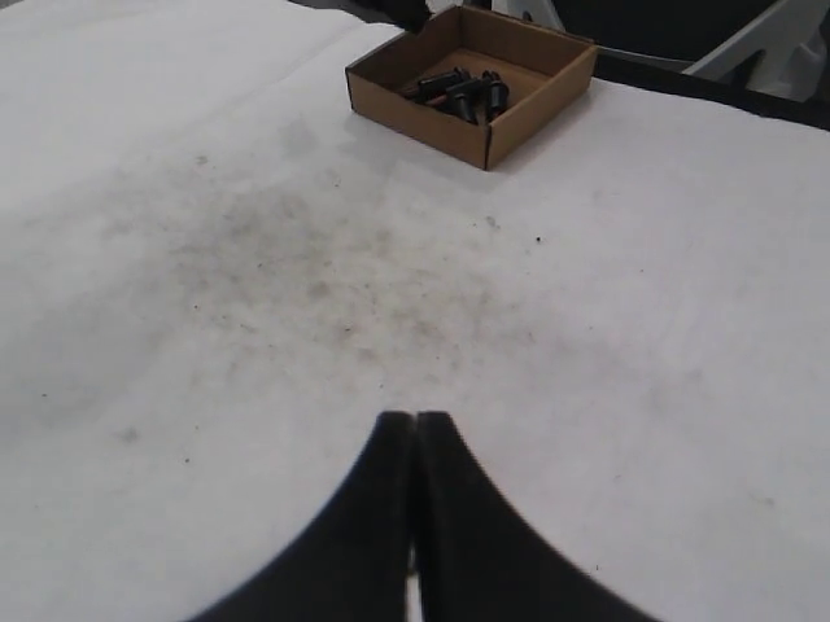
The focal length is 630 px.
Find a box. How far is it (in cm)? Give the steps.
Location: (519, 126)
Endpoints: (371, 52), (559, 113)
Span in the image = √((559 − 371)² + (113 − 52)²) = 198 px
Actual span ≈ 17.1 cm
Distance from the camera = focal length × actual span ÷ span in the image = 630 × 17.1 ÷ 198 = 54.4 cm
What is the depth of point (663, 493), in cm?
31.4
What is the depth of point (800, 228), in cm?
43.5
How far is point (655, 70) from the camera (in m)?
0.585
